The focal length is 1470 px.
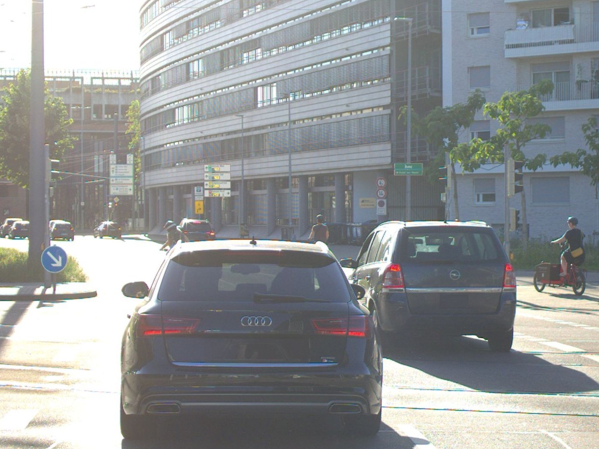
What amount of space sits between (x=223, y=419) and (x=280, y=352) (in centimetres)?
55

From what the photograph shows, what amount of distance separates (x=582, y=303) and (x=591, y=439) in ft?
71.5

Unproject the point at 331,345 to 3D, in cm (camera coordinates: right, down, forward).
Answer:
(20, 76, 934)

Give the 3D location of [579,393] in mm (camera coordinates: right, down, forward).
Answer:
(2705, 1630, 14202)

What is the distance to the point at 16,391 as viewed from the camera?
1471 centimetres

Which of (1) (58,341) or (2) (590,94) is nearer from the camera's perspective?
(1) (58,341)

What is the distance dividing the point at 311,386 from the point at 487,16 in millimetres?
68419

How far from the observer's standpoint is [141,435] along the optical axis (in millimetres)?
9967

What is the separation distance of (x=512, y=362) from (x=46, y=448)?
8.13m

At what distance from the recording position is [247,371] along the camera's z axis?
932cm

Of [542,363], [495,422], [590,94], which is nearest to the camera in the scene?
[495,422]

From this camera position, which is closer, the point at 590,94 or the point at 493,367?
the point at 493,367

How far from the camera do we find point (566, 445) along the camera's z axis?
10604 mm

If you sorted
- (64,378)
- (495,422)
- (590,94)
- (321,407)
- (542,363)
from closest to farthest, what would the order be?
(321,407) < (495,422) < (64,378) < (542,363) < (590,94)

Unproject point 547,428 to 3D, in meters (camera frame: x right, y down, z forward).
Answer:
(2.00, 1.63, 11.84)

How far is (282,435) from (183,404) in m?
0.80

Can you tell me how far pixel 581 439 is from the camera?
11128 millimetres

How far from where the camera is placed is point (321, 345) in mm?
9397

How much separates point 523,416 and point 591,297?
21535mm

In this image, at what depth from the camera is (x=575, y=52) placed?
71989 millimetres

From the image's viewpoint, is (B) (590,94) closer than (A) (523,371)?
No

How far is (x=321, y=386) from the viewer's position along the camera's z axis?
926cm

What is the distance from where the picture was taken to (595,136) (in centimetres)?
7200
